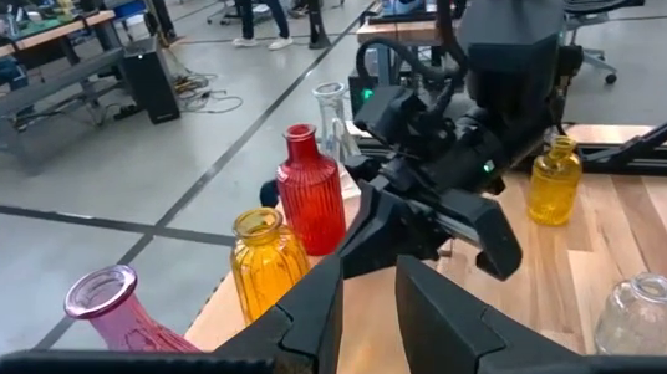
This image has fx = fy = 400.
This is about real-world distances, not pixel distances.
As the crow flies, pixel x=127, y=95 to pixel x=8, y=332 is 9.3 ft.
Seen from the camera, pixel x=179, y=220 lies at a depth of 7.5 ft.
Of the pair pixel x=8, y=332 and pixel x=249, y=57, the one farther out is pixel x=249, y=57.
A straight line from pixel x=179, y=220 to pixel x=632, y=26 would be 15.5 ft long.
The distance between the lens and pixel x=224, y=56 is 16.8 ft.
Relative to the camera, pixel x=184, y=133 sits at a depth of 10.9 ft.
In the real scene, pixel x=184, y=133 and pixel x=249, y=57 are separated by 6.6 ft, point to point.
